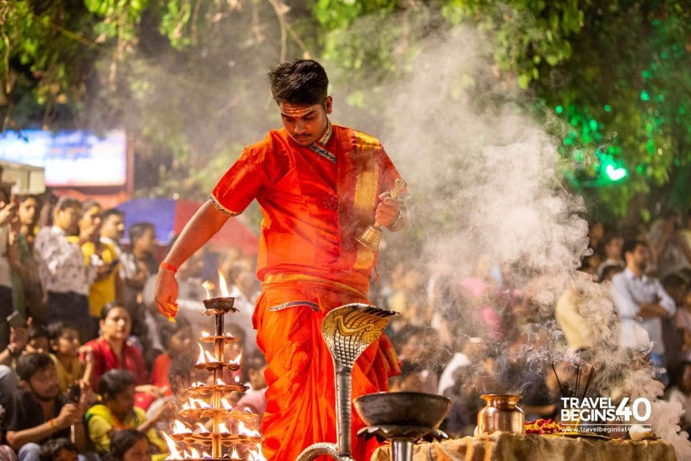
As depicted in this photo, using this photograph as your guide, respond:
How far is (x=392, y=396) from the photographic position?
5.54m

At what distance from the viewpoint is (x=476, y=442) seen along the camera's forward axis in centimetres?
674

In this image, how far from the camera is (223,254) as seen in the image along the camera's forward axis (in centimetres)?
1767

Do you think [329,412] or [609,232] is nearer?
[329,412]

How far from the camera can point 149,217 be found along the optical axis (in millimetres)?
17475

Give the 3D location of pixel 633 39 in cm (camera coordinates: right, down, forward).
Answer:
(337, -224, 1937)

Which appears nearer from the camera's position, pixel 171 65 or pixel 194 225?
pixel 194 225

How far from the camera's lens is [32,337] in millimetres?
15667

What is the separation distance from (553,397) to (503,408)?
8.57m

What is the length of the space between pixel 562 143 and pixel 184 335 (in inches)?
183

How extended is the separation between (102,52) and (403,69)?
3.37 m

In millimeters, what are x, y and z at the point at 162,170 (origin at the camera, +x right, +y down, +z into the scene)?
(-2020, -662, 18243)

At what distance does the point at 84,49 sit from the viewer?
1847 centimetres

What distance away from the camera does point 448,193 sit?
55.2ft

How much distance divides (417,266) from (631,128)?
13.1ft

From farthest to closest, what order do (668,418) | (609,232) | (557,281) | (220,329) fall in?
(609,232) > (557,281) > (668,418) > (220,329)

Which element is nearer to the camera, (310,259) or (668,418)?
(310,259)

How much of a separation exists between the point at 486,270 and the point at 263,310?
7.95 m

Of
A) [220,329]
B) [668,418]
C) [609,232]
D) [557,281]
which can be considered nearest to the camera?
[220,329]

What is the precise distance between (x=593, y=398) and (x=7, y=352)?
5.39m

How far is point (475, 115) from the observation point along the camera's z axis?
17.8 m

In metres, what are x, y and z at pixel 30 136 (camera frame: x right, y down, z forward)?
(-3.34, -0.99, 17.55)

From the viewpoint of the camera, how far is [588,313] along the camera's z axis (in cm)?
1468
